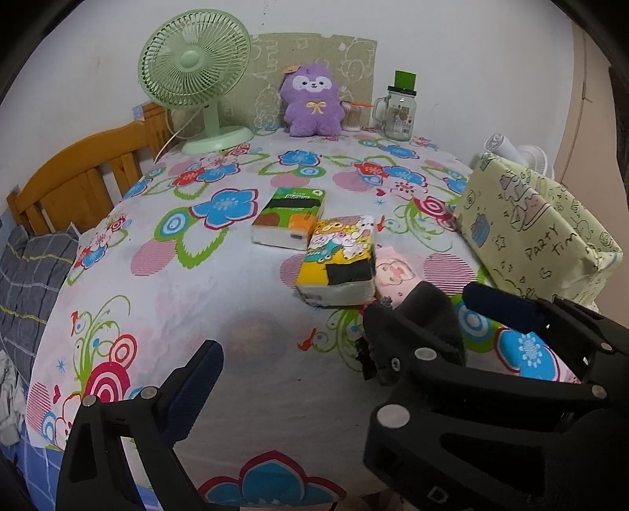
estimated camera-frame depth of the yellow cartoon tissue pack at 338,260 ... 17 cm.
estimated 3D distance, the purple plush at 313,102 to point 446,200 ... 36 cm.
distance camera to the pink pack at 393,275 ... 18 cm.
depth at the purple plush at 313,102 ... 44 cm.
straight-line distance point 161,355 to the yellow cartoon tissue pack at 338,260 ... 14 cm.
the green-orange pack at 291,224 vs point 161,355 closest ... Point 161,355.
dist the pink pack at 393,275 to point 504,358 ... 12 cm.
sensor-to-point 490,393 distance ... 4 cm.
